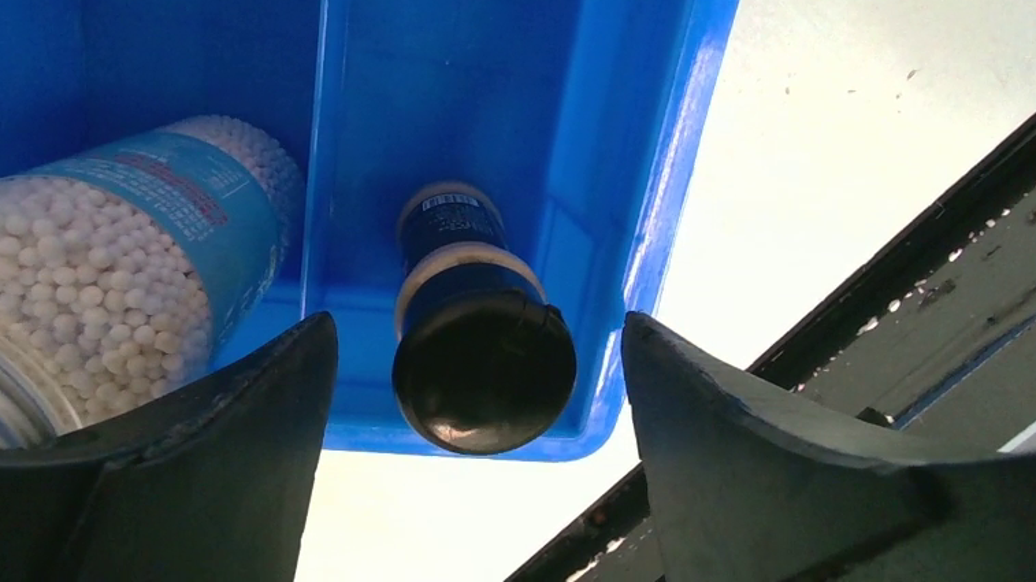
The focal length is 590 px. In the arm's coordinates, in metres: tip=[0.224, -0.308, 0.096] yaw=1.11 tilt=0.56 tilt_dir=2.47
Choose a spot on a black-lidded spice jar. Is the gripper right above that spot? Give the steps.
Black-lidded spice jar: at (483, 363)
Where the gripper would land: (478, 325)
Offset right in the image ≈ -0.001 m
Offset up in the image ≈ 0.005 m (measured in the arm's xy plane; from this camera angle, the point appears below the landing spot)
Image right, in the arm's axes = (cos(yaw), sin(yaw)) = (cos(1.11), sin(1.11)) = (0.445, 0.896)
Image up, in the arm's axes = (-sin(yaw), cos(yaw)) = (-0.896, 0.445)
Move = offset right × image right + offset up × image up = -0.001 × (0.445, 0.896) + 0.005 × (-0.896, 0.445) = (-0.005, 0.001) m
Goal = tip + move = (0.224, -0.308) + (-0.005, 0.001) = (0.219, -0.307) m
Length of the move = √((-0.005)² + 0.001²) = 0.005 m
Lined up (within 0.02 m)? 0.005 < 0.02, so yes
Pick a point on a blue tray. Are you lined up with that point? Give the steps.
Blue tray: at (668, 129)
Where the gripper would land: (478, 325)
Offset right in the image ≈ 0.045 m
Offset up in the image ≈ 0.048 m
Image right, in the arm's axes = (cos(yaw), sin(yaw)) = (cos(1.11), sin(1.11)) = (0.445, 0.896)
Image up, in the arm's axes = (-sin(yaw), cos(yaw)) = (-0.896, 0.445)
Move = offset right × image right + offset up × image up = 0.045 × (0.445, 0.896) + 0.048 × (-0.896, 0.445) = (-0.023, 0.062) m
Goal = tip + move = (0.224, -0.308) + (-0.023, 0.062) = (0.201, -0.246) m
Length of the move = √((-0.023)² + 0.062²) = 0.066 m
Lined up (within 0.02 m)? 0.066 ≥ 0.02, so no
